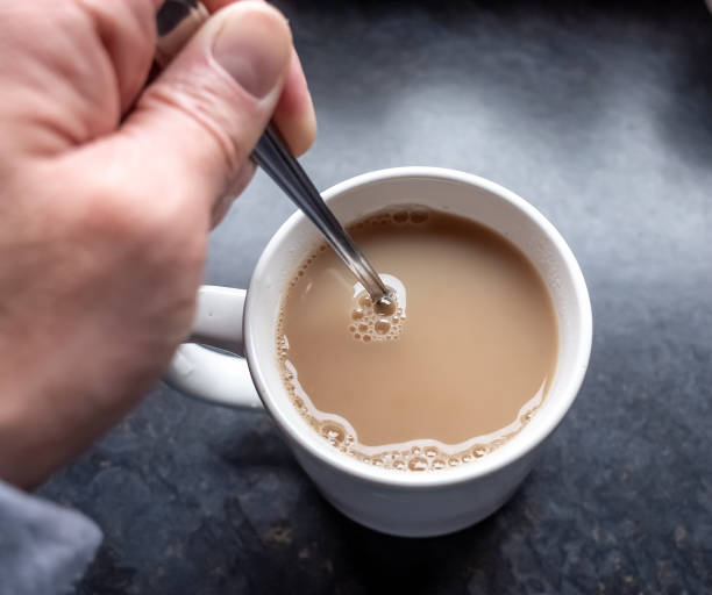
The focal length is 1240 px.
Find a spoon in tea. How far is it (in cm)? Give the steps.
Position in the image: (319, 213)
Opposite edges: (261, 138), (391, 313)
Size in pixels = √((391 − 261)² + (313 − 138)²) = 218 px
True size ≈ 5.4 cm
Distance from the camera = focal length × true size ÷ size in pixels = 1240 × 5.4 ÷ 218 = 30.7 cm
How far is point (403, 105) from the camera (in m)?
0.421
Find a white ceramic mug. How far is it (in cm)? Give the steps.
Position in the image: (330, 464)
Opposite edges: (173, 384), (589, 324)
Size in pixels = √((589 − 173)² + (384 − 324)²) = 420 px
True size ≈ 10.6 cm
Distance from the camera = focal length × true size ÷ size in pixels = 1240 × 10.6 ÷ 420 = 31.3 cm
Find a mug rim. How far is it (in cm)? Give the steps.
Position in the image: (484, 463)
Opposite edges: (264, 400), (585, 292)
Size in pixels = √((585 − 264)² + (400 − 292)²) = 339 px
True size ≈ 8.0 cm
Distance from the camera = focal length × true size ÷ size in pixels = 1240 × 8.0 ÷ 339 = 29.3 cm
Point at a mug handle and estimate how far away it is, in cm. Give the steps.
Position in the image: (211, 363)
Opposite edges: (214, 402), (216, 286)
Size in pixels = √((216 − 214)² + (402 − 286)²) = 116 px
True size ≈ 3.1 cm
Distance from the camera = focal length × true size ÷ size in pixels = 1240 × 3.1 ÷ 116 = 33.1 cm
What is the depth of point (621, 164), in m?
0.407
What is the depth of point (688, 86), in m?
0.419
